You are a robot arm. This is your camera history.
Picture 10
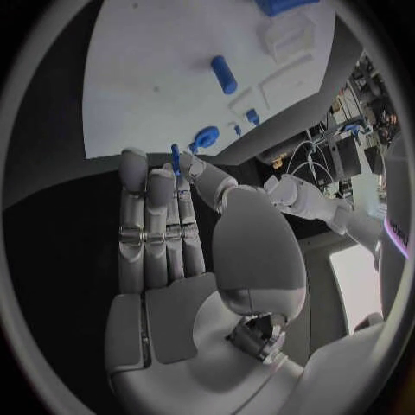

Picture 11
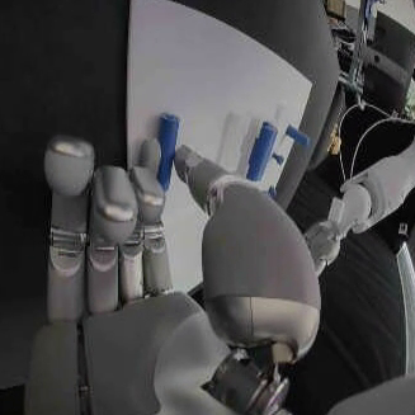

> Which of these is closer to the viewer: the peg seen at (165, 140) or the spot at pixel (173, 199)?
peg seen at (165, 140)
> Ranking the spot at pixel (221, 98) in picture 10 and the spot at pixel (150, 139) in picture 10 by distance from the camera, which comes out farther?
spot at pixel (150, 139) in picture 10
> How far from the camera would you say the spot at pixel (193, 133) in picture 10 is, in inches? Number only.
9.3
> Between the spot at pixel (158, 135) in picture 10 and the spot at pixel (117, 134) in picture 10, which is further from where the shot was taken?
spot at pixel (158, 135) in picture 10
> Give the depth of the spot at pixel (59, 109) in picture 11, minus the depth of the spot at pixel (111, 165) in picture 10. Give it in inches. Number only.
-5.1
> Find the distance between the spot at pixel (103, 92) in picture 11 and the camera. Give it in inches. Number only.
3.1
